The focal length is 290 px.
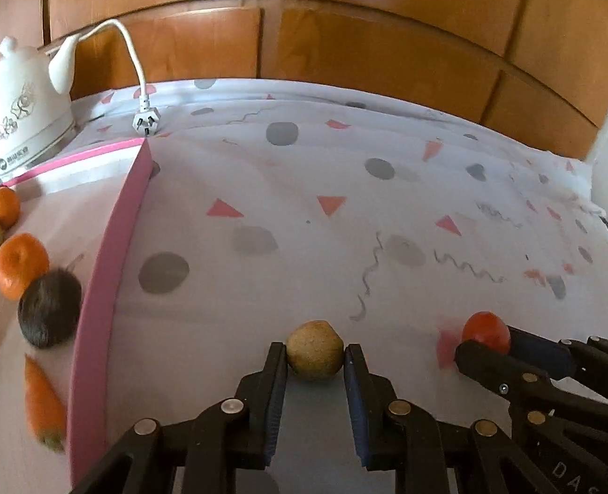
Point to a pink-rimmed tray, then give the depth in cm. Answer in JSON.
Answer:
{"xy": [101, 277], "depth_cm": 11.1}

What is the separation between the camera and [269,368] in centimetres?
9.2

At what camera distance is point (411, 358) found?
0.131 meters

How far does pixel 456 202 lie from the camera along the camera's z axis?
0.818 ft

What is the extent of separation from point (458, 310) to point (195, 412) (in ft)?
0.516

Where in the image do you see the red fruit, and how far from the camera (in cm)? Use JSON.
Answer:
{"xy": [486, 333], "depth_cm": 11.8}

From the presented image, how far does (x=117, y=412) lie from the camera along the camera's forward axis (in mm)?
91

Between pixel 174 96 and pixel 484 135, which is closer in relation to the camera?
pixel 174 96

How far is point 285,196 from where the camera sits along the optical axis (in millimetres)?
209

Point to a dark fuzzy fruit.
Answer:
(50,311)

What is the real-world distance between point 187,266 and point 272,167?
0.117 m

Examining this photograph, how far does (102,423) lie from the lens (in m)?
0.084

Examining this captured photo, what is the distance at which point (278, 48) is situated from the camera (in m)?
0.335

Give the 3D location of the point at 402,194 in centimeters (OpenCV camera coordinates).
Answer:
(8.6, -4.7, 23.9)

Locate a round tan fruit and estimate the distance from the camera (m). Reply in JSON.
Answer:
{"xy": [315, 355], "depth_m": 0.104}

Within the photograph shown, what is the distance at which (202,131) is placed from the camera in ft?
0.839

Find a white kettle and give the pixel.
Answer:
[19, 108]

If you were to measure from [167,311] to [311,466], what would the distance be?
0.099 metres

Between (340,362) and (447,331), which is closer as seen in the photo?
(340,362)

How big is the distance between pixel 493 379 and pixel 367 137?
0.807 feet

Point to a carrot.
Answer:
[43, 401]

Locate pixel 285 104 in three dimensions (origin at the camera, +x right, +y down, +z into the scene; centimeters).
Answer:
(-2.4, -18.3, 33.7)

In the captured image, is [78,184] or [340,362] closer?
[340,362]
